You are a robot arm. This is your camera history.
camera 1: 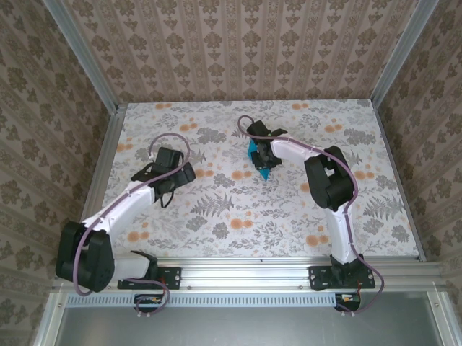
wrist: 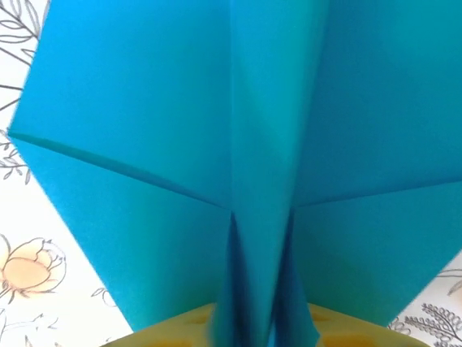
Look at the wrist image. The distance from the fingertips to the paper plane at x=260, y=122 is 5.6 cm.
